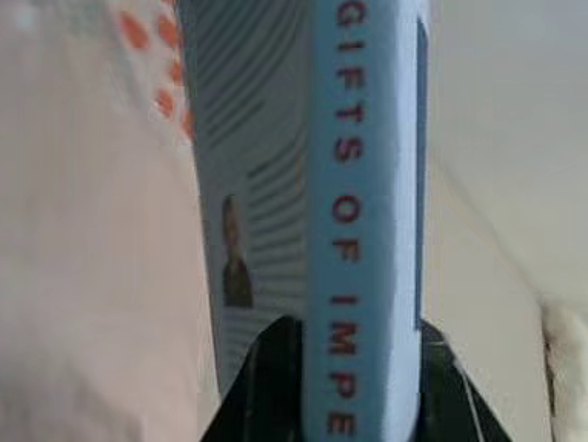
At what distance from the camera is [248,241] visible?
14.5 centimetres

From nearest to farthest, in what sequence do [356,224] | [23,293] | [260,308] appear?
[356,224], [260,308], [23,293]

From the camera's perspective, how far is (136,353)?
0.39 meters

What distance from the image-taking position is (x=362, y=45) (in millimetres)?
69

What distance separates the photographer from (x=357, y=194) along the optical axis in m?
0.07

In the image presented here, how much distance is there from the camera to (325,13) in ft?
0.23

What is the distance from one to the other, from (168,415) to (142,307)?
0.235 ft

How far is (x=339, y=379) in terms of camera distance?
67 mm

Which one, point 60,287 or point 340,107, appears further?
point 60,287

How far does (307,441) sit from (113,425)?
33.4cm

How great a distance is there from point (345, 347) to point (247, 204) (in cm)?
8.2

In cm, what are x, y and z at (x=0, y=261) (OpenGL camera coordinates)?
(-15.8, -2.2, -33.7)

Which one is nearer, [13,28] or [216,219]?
[216,219]

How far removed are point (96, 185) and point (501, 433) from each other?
362 mm

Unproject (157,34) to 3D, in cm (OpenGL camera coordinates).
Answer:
(-10.5, 14.2, -49.4)

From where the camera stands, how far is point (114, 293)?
0.39m

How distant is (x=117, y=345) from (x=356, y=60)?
1.119 ft

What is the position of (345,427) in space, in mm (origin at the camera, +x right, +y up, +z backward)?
(6, -22, -66)

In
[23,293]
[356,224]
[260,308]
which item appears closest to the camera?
[356,224]

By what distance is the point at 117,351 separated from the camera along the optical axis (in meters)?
0.38

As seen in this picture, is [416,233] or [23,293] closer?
[416,233]

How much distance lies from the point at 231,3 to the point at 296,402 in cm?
10.1

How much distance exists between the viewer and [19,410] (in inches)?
13.63
